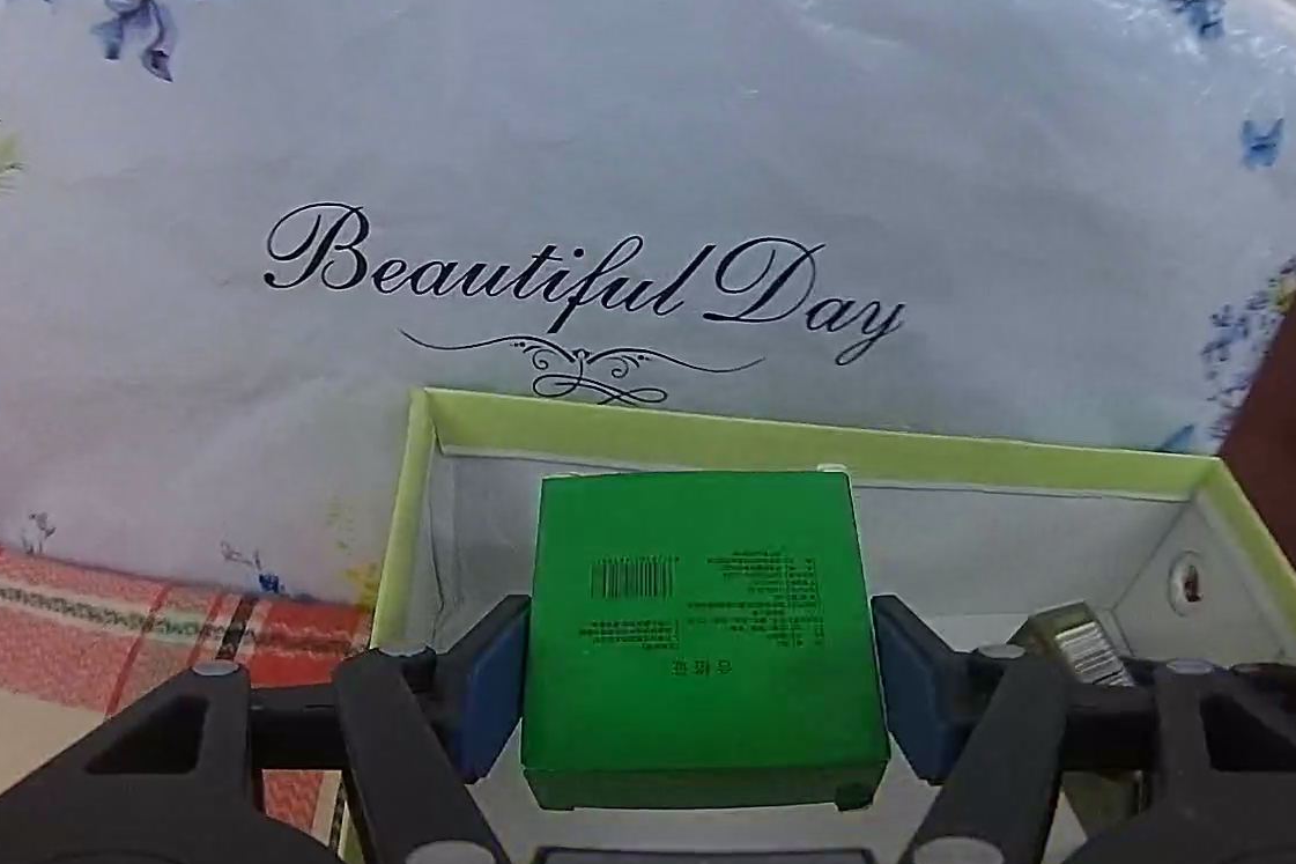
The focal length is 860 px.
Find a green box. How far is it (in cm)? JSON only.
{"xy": [703, 625], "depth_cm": 13.2}
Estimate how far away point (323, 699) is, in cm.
9.0
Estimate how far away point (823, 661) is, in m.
0.129
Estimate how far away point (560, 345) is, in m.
0.231
